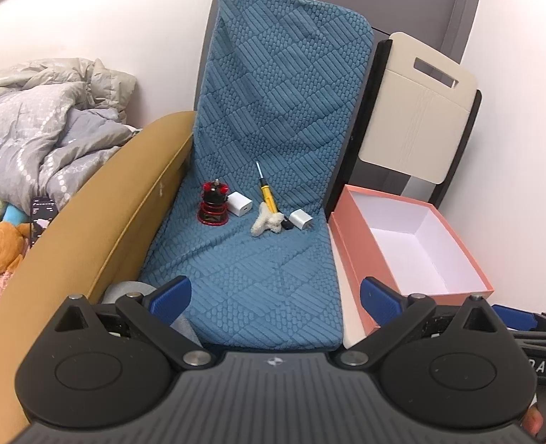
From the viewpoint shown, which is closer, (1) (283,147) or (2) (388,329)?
(2) (388,329)

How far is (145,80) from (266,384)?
1.126 meters

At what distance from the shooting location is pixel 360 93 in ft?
1.934

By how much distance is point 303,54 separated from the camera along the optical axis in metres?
0.524

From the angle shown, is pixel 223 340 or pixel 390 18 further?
pixel 390 18

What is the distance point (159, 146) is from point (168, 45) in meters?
0.601

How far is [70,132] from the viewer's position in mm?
518

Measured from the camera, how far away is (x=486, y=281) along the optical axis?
1.541ft

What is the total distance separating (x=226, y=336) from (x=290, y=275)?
0.193 meters

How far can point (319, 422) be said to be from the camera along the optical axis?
4.1 cm

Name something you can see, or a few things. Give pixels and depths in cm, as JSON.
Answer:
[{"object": "blue seat", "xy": [249, 278], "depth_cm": 51.7}]

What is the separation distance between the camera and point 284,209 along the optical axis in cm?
72.6

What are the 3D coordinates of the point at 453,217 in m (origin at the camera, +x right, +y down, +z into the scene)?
(0.591, -0.013, 0.741)

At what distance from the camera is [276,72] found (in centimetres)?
54.7

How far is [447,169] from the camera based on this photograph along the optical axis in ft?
2.192

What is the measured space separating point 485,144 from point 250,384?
0.910 meters

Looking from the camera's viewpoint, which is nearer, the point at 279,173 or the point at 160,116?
the point at 279,173

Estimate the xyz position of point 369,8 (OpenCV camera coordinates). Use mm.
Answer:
(350, -791, 713)
